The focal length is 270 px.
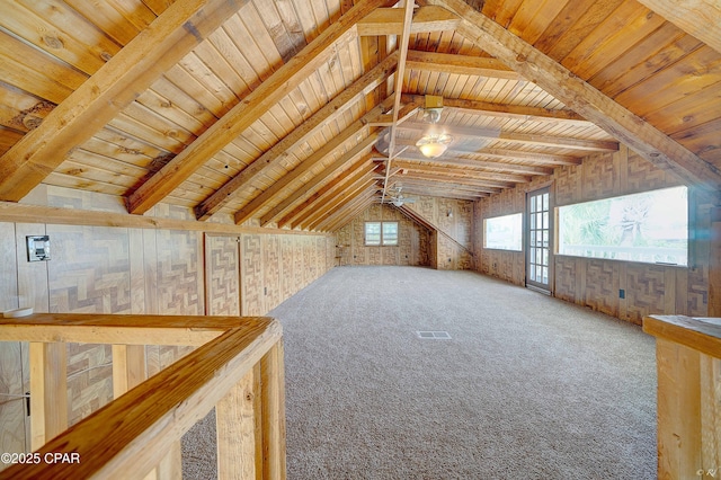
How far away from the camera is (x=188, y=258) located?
2566 millimetres

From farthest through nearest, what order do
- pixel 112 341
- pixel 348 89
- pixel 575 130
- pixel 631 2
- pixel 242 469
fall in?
pixel 575 130
pixel 348 89
pixel 631 2
pixel 112 341
pixel 242 469

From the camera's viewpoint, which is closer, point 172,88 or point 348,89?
point 172,88

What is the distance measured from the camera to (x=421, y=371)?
239 centimetres

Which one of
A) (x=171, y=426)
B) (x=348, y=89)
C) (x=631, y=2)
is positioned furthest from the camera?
(x=348, y=89)

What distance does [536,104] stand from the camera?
9.71 ft

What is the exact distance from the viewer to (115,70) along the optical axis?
3.63 feet

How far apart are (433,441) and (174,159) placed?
2426 mm

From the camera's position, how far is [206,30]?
1177 mm

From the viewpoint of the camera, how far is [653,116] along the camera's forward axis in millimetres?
1791

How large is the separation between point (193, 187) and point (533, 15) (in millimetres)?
2681

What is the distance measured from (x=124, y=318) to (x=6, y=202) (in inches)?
41.7

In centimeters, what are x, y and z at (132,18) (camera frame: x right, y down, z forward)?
(-93, -90, 110)

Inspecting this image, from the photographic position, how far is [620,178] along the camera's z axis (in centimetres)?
373

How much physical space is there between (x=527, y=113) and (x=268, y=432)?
144 inches

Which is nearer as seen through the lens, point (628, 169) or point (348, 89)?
point (348, 89)

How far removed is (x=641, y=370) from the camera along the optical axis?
7.73 feet

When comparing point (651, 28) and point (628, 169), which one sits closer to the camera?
point (651, 28)

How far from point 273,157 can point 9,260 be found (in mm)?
1751

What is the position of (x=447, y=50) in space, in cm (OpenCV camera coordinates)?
(74, -160, 229)

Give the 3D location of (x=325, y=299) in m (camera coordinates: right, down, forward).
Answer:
(-0.68, 1.14, 5.20)

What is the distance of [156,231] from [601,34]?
323cm

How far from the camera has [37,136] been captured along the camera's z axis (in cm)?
116
